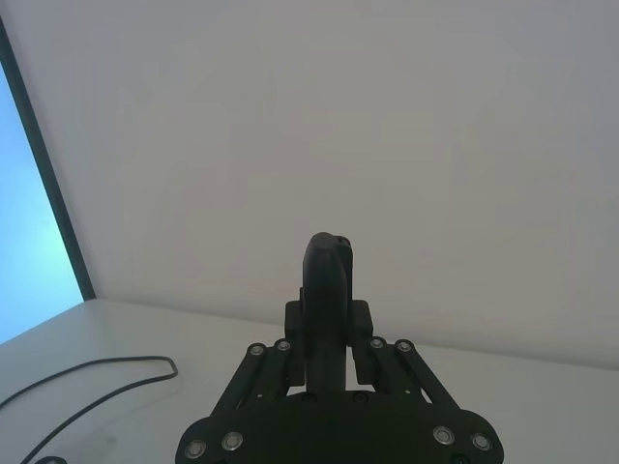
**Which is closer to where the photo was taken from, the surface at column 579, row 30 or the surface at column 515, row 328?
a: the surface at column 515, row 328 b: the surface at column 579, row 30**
b

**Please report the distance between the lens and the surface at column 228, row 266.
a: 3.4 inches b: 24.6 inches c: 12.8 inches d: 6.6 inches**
b

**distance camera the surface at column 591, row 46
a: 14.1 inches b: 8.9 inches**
a

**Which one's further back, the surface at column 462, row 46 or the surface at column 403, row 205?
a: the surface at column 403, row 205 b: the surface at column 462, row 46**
a

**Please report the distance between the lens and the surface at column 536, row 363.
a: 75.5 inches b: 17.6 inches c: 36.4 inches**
b

